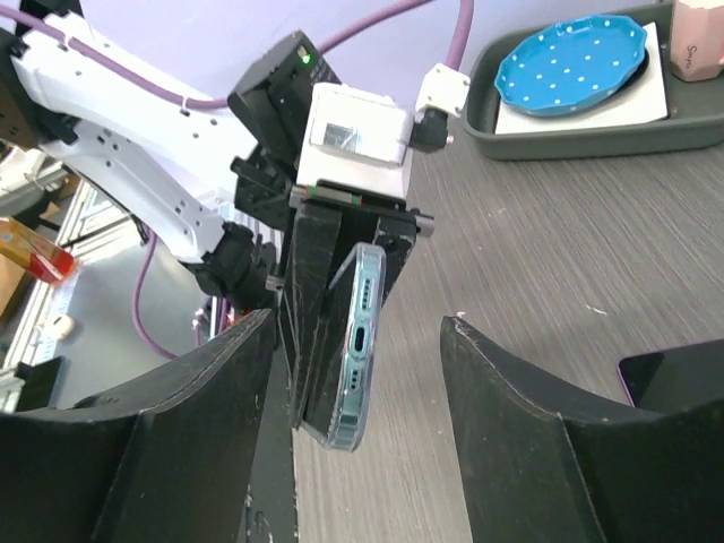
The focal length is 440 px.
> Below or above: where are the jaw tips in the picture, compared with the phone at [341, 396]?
above
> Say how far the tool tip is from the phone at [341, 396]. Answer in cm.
2.4
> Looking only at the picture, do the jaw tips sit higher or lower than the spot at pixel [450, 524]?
higher
